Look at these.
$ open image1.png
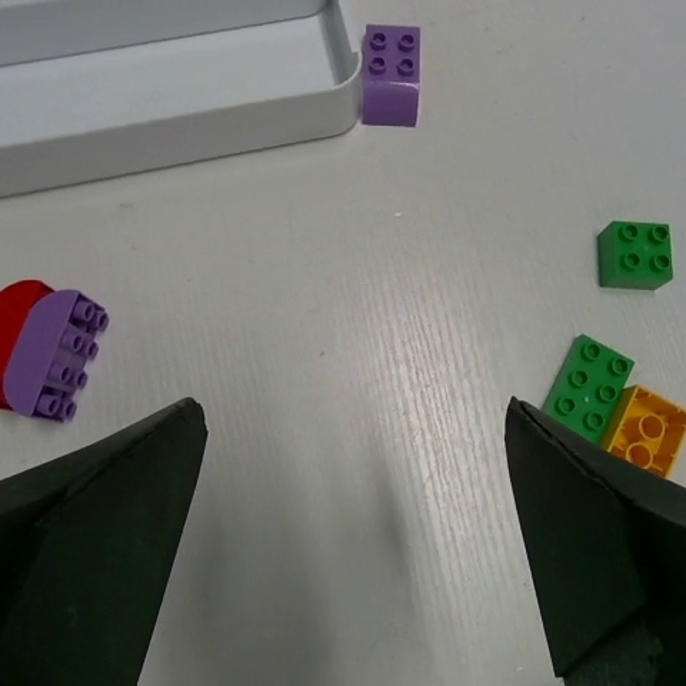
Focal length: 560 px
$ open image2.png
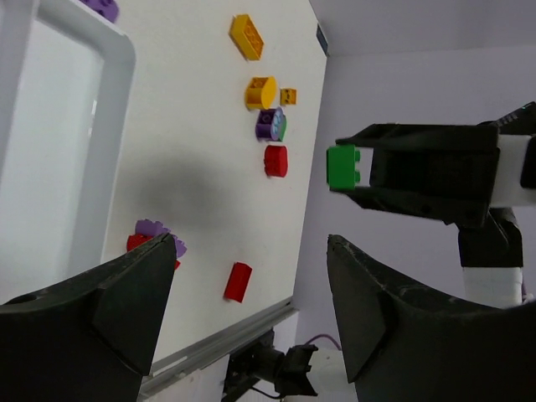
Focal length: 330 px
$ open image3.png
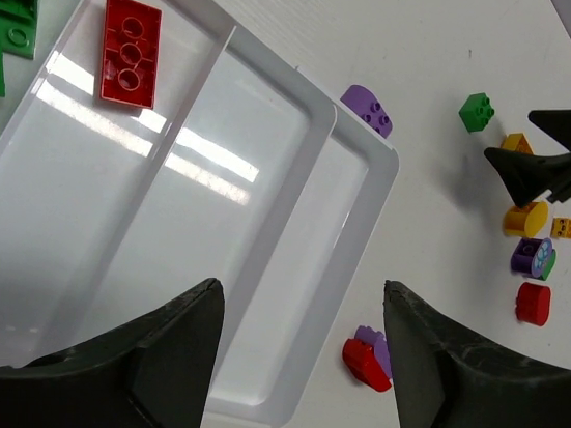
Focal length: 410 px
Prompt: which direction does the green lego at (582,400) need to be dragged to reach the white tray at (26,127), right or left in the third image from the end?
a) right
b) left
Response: b) left

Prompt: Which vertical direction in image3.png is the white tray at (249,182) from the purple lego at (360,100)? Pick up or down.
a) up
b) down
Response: b) down

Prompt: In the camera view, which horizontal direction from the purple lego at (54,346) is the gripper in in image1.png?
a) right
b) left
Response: a) right

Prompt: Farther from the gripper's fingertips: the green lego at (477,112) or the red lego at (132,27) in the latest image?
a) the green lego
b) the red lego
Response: a) the green lego

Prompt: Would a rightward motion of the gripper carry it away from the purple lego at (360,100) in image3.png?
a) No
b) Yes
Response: a) No

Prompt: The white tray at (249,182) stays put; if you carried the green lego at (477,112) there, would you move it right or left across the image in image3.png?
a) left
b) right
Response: a) left

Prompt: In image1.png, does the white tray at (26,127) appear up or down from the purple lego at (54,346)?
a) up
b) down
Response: a) up

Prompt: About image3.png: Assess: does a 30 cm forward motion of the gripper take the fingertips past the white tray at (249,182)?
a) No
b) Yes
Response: b) Yes

